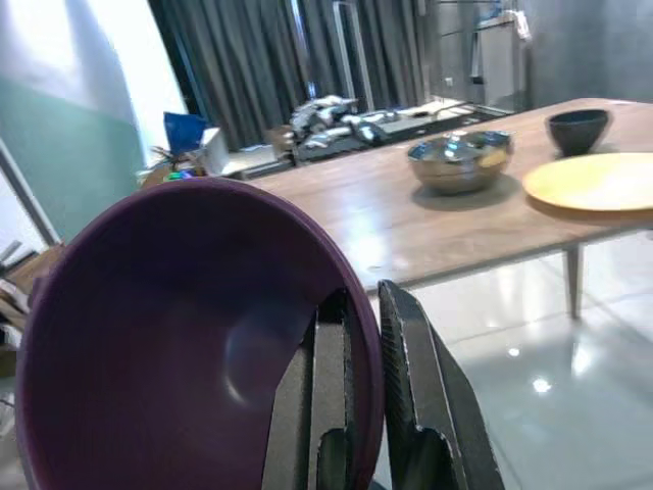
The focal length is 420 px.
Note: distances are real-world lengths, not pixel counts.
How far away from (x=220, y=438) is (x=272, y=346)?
3.0 cm

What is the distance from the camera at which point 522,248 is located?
47.0cm

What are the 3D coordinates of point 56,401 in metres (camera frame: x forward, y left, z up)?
(0.092, 0.061, -0.035)

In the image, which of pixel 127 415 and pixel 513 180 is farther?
pixel 513 180

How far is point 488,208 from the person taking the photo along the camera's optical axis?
585mm

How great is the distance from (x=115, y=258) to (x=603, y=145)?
837 millimetres

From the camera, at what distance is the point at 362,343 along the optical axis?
79mm

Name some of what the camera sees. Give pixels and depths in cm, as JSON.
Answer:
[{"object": "dark purple bowl", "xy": [153, 338], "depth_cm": 12.5}]

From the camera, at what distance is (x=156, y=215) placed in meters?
0.093

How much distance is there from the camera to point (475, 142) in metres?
0.701

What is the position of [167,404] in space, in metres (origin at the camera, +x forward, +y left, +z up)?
(0.122, 0.048, -0.048)

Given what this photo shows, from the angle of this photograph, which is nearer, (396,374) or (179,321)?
(396,374)

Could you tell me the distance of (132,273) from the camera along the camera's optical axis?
0.106 metres

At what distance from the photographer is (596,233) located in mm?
466

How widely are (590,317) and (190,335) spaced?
150.4cm

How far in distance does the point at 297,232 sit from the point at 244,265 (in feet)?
0.084

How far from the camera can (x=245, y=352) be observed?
132 millimetres

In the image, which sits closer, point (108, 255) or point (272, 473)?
point (272, 473)
